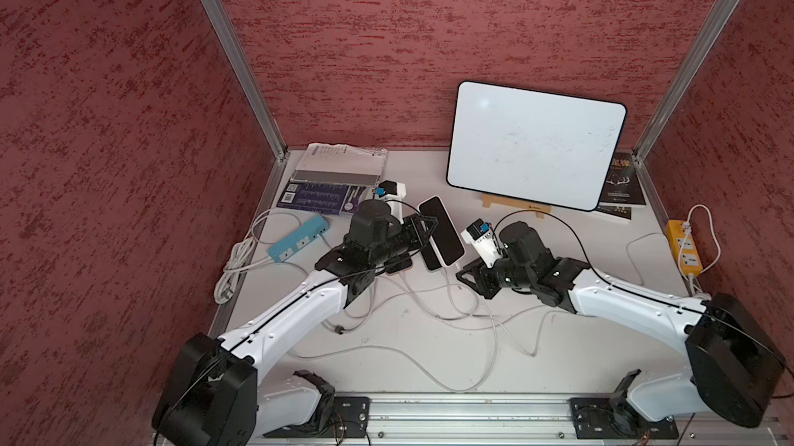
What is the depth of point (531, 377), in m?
0.814
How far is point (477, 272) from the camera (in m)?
0.727
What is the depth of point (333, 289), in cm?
56.3
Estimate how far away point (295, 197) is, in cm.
107.7
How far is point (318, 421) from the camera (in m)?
0.662
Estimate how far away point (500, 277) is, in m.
0.726
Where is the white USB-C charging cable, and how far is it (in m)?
(492, 370), 0.799 m
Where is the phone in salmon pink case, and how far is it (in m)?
(398, 265), 0.958 m
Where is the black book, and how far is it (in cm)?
(621, 193), 109.1 cm
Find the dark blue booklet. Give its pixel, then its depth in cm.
(335, 197), 106.9 cm
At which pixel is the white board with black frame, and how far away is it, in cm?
(559, 150), 96.9 cm
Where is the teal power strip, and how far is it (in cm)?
(280, 251), 95.1 cm
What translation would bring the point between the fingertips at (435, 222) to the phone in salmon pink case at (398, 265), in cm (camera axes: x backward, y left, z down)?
-13.8, 9.7, 12.2
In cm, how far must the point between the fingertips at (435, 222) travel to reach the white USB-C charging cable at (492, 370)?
33.3
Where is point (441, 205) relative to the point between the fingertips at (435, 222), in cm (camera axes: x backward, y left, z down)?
-2.4, -1.5, -3.6
